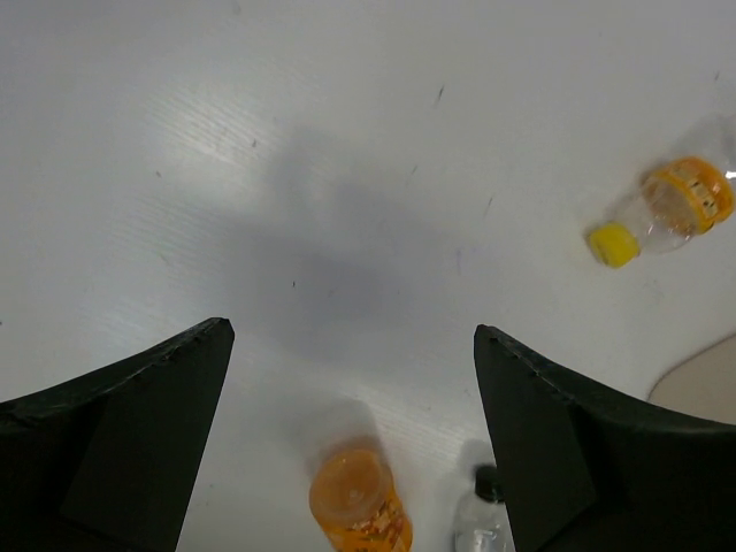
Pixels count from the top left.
Point 338,507 appears at a camera distance of 0.312 metres.
Point 421,196 sits 0.327 metres from the camera.
Between point 268,28 and point 258,221, the distance is 0.123 metres.
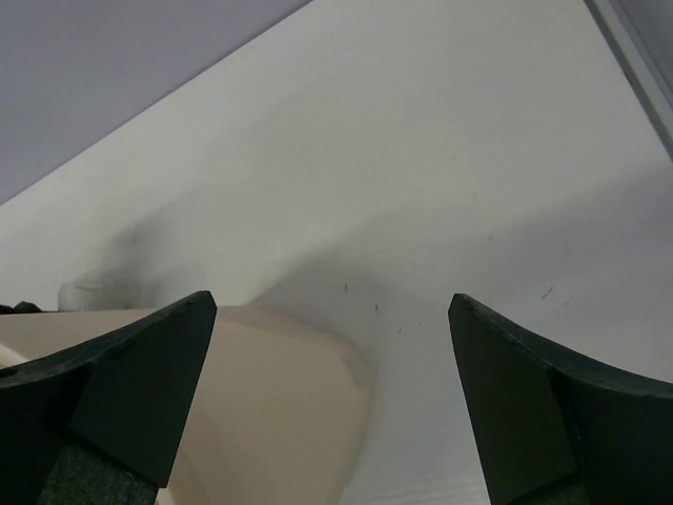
Point 87,188 appears at a camera distance of 0.528 metres.
Point 646,129 sits 0.327 metres from the camera.
Between point 607,369 and point 307,251, the distance is 0.352 metres.
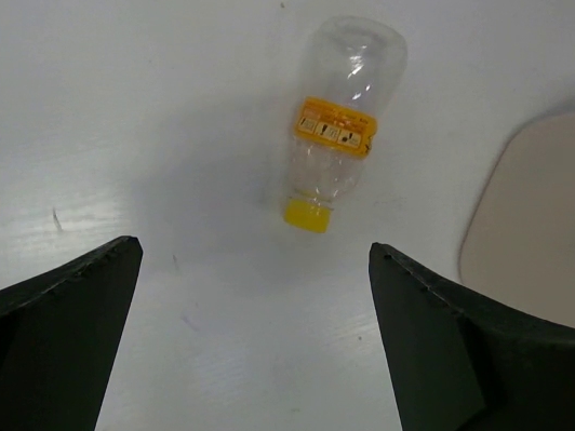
Point 3,167 appears at a camera distance of 0.271 metres.
Point 21,272 sits 0.279 metres from the camera.
Between point 44,229 and point 214,75, the distance is 0.160 metres.
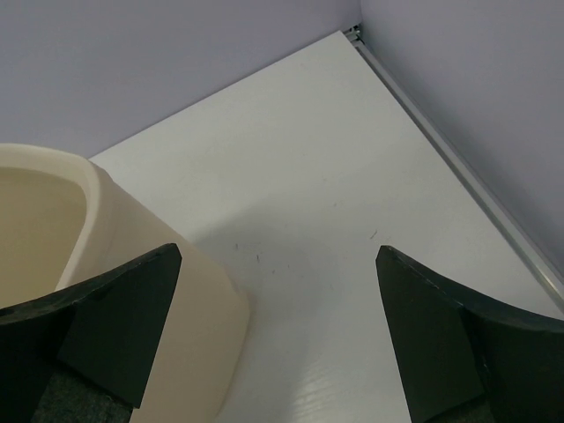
Point 535,307 appears at a camera distance of 0.341 metres.
Point 379,242 sits 0.413 metres from the camera.
Between point 32,125 and point 448,402, the distance is 0.660 metres.
